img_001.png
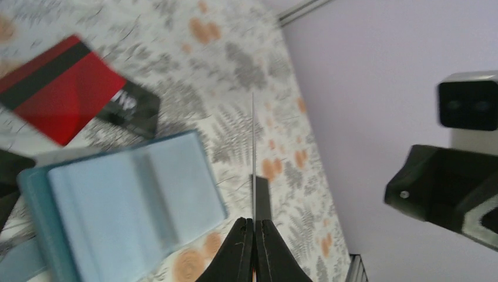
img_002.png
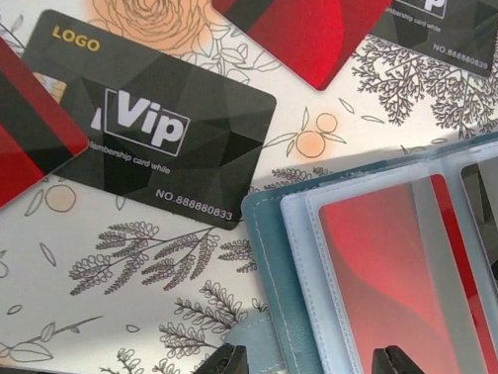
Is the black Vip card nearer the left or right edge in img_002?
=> Left
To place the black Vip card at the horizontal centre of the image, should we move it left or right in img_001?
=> Right
